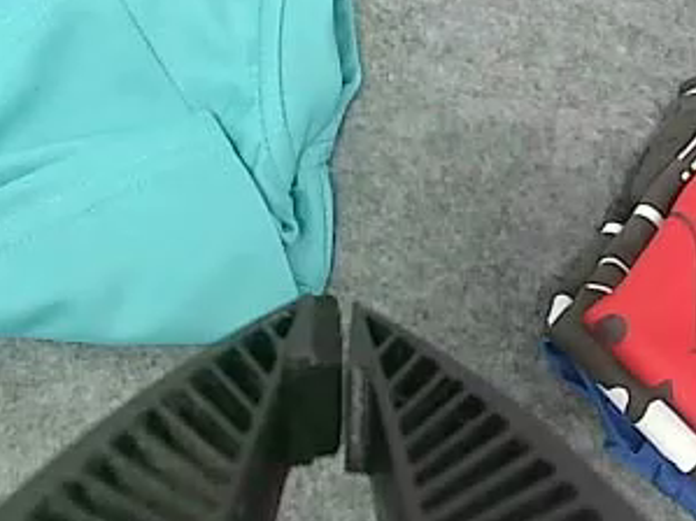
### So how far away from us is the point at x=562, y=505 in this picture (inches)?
3.9 inches

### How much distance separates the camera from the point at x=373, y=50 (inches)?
14.6 inches

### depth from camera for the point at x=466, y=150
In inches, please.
14.5 inches

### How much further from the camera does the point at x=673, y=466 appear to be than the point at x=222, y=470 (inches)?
8.6 inches

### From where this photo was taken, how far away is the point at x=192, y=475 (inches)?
4.1 inches

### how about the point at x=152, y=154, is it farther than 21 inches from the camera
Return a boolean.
false

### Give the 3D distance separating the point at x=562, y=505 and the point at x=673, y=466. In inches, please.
9.6 inches

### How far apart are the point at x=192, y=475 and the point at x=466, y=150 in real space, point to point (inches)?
10.9 inches

